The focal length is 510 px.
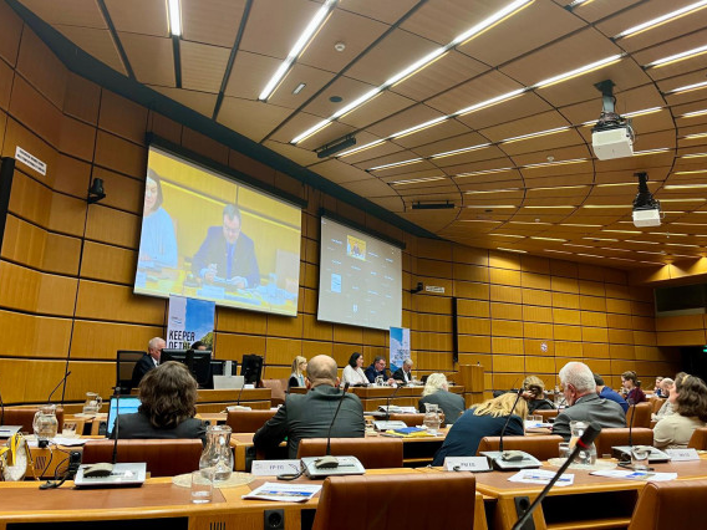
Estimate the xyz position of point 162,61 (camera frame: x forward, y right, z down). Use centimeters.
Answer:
(627, -230, -245)

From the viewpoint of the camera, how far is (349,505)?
1.18m

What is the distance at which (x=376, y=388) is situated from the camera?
26.2 ft

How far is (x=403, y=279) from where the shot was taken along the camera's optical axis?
42.6 feet

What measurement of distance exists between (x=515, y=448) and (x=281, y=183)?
26.2ft

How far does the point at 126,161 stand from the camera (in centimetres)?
727

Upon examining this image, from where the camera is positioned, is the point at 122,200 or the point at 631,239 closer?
the point at 122,200

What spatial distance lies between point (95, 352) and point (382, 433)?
4.74 metres

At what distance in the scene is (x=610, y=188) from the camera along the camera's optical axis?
9.53 meters

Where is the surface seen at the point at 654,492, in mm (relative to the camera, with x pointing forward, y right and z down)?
(1177, 702, 531)

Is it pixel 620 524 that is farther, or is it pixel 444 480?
pixel 620 524

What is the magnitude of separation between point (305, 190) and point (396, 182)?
181 cm

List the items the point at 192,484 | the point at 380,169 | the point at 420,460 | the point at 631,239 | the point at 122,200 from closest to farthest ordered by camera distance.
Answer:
the point at 192,484 → the point at 420,460 → the point at 122,200 → the point at 380,169 → the point at 631,239

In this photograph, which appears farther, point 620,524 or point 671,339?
point 671,339

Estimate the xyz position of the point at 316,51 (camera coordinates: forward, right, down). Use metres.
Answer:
(5.82, -0.41, -2.41)

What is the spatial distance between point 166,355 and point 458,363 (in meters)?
9.94

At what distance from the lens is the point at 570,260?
651 inches

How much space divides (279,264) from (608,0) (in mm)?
6357

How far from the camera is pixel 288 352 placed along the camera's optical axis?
9437mm

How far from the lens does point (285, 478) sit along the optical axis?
1.78m

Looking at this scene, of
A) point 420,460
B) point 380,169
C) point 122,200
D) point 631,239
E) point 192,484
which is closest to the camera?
point 192,484

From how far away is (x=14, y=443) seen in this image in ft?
6.52

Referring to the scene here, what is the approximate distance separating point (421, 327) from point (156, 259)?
25.3ft
